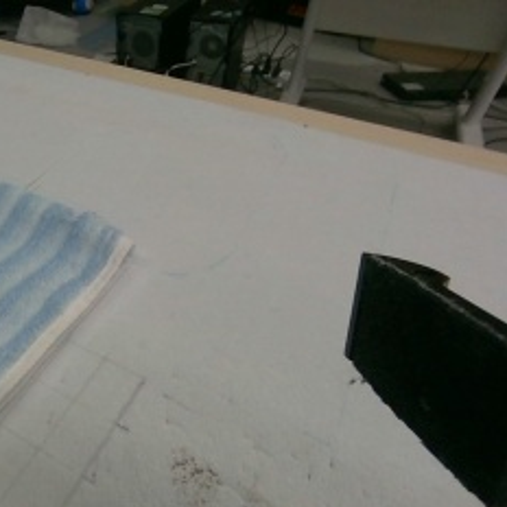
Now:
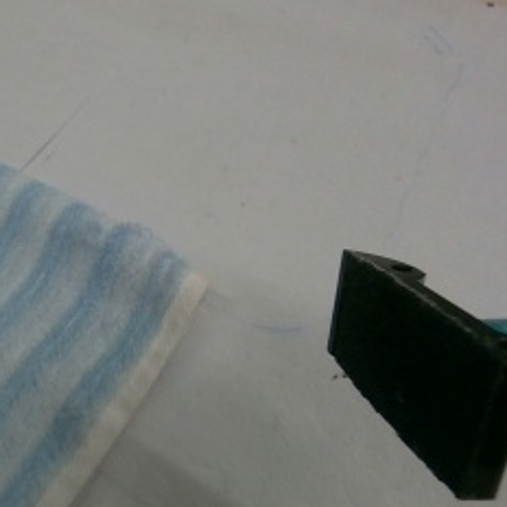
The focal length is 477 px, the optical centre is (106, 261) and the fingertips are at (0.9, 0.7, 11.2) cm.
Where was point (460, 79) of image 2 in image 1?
[286, 161]
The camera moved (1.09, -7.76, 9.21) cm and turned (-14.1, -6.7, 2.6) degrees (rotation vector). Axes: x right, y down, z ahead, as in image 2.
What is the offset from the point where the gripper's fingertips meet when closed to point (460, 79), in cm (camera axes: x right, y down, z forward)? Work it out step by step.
Match in image 1: (286, 161)
Lens distortion: small
With the camera's turn undone = (286, 161) rotated by (14.1, 6.7, -2.6) degrees = (366, 8)
Shift in x = 366 - 460 = -94 px
Pixels from centre = 366 - 106 = 260 px
Depth = (focal length * move right - pixels from centre * move ahead) / shift = (477 * 1.09 - 260 * 9.21) / (-94) = (519.93 - 2394.6) / (-94) = -1874.67 / (-94) = 19.9 cm
Right of the camera ~ 14.9 cm
Down from the camera ~ -7.7 cm
From the fingertips = (right, down, depth) - fingertips = (14.9, -7.7, 19.9) - (0.9, 0.7, 11.2) = (14.0, -8.4, 8.7) cm
Between the fingers? no
